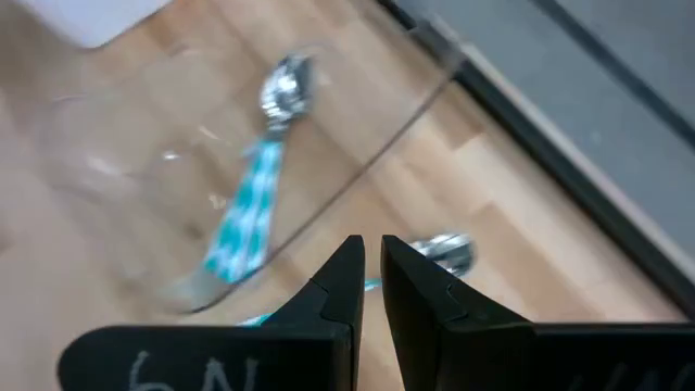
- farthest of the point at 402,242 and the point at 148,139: The point at 148,139
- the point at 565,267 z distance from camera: 300 mm
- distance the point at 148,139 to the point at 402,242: 311 mm
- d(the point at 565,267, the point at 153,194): 364 mm
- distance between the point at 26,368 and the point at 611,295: 476 mm
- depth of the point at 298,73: 316 mm
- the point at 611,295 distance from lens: 294 mm
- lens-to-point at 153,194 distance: 314 mm
